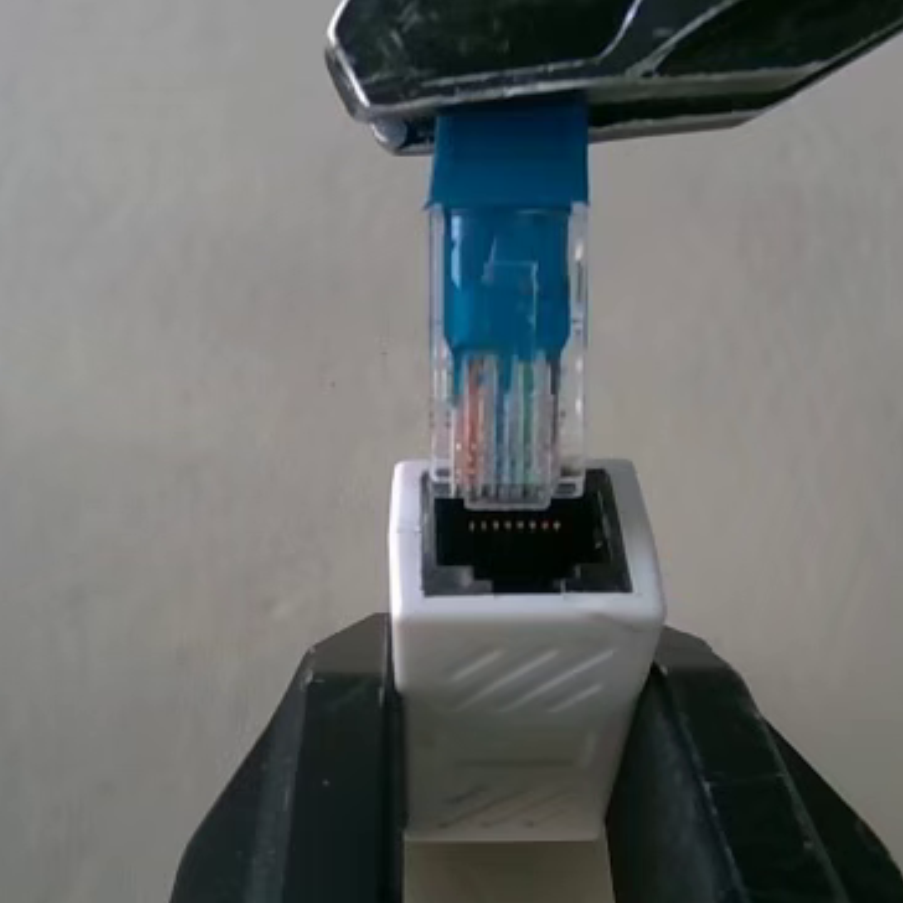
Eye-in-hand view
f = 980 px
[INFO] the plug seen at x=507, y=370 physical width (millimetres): 11
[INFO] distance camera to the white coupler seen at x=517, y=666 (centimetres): 7.8
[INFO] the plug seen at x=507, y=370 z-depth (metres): 0.074
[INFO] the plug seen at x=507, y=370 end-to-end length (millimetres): 30
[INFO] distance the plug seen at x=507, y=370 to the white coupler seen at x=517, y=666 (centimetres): 2.3
